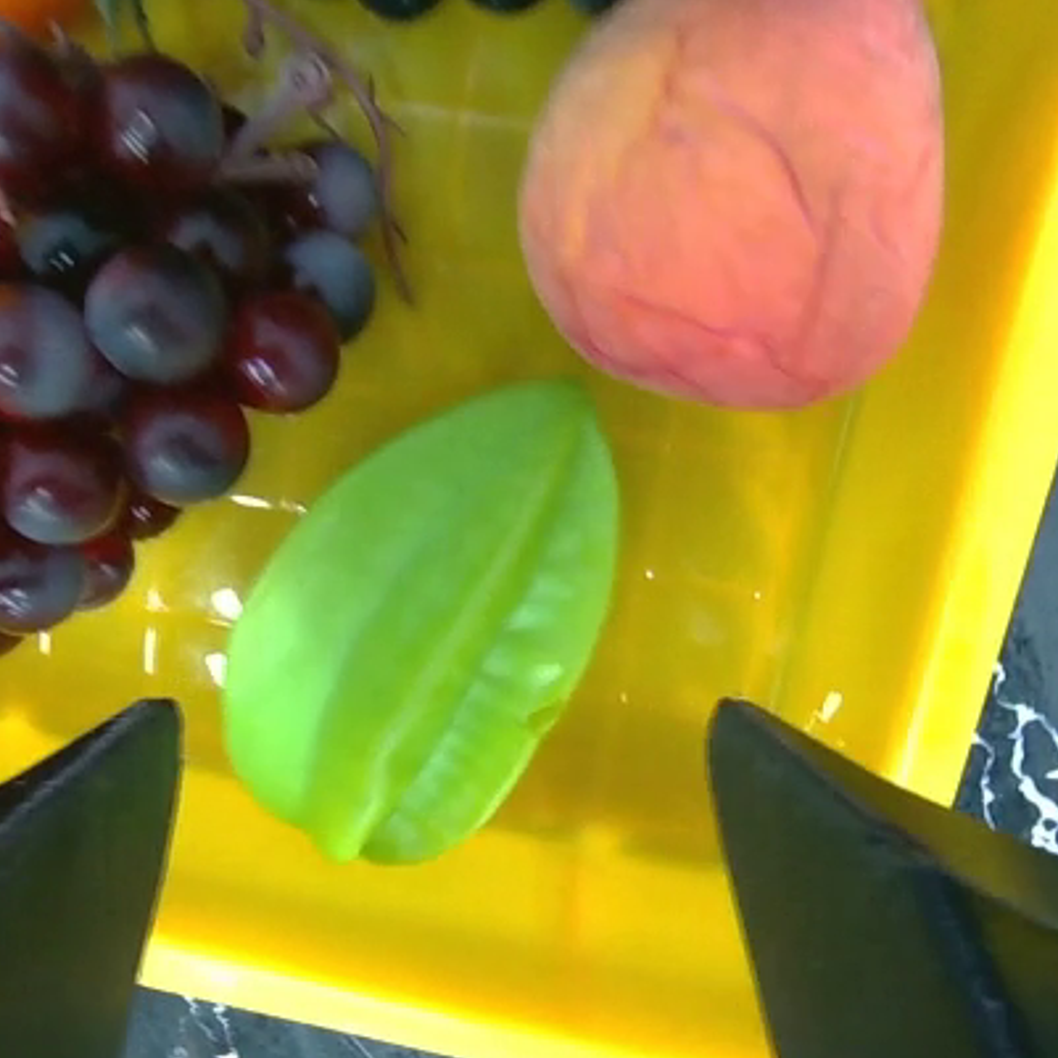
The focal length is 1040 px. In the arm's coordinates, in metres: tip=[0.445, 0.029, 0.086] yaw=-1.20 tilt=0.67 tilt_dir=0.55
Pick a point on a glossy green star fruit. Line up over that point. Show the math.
Glossy green star fruit: at (418, 631)
Spot straight below the gripper: (466, 672)
Offset right in the picture ≈ -0.008 m
Offset up in the picture ≈ 0.007 m
Picture right, in the arm's axes = (cos(yaw), sin(yaw)) = (cos(-1.20), sin(-1.20)) = (0.362, -0.932)
Picture up, in the arm's axes = (-sin(yaw), cos(yaw)) = (0.932, 0.362)
Move = offset right × picture right + offset up × picture up = -0.008 × (0.362, -0.932) + 0.007 × (0.932, 0.362) = (0.004, 0.010) m
Goal = tip + move = (0.445, 0.029) + (0.004, 0.010) = (0.449, 0.039) m
Length of the move = √(0.004² + 0.010²) = 0.011 m
Lined up already (within 0.02 m)? 0.011 < 0.02, so yes
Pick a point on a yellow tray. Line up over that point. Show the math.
Yellow tray: at (821, 555)
Spot straight below the gripper: (466, 672)
Offset right in the picture ≈ 0.065 m
Offset up in the picture ≈ 0.013 m
Picture right, in the arm's axes = (cos(yaw), sin(yaw)) = (cos(-1.20), sin(-1.20)) = (0.362, -0.932)
Picture up, in the arm's axes = (-sin(yaw), cos(yaw)) = (0.932, 0.362)
Move = offset right × picture right + offset up × picture up = 0.065 × (0.362, -0.932) + 0.013 × (0.932, 0.362) = (0.036, -0.056) m
Goal = tip + move = (0.445, 0.029) + (0.036, -0.056) = (0.481, -0.027) m
Length of the move = √(0.036² + (-0.056)²) = 0.067 m
Lined up already (within 0.02 m)? 0.067 ≥ 0.02, so no
